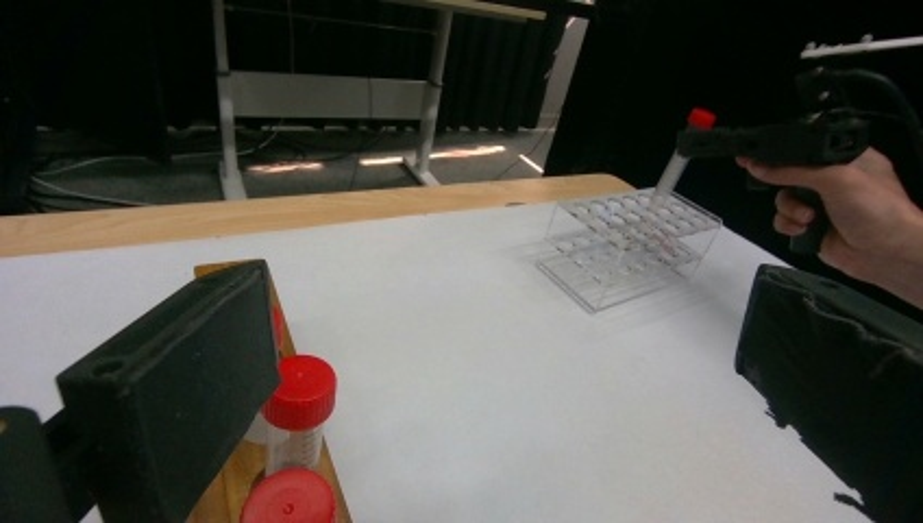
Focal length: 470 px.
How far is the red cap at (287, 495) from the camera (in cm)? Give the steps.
Physical span ≈ 2.6 cm
Endpoints: (249, 495), (331, 495)
Span in the image = 331 - 249 = 82 px
Depth = focal length * physical span / span in the image = 470 * 2.6 / 82 = 14.9 cm
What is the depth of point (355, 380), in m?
0.306
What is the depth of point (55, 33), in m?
1.414
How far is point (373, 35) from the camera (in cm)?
202.0
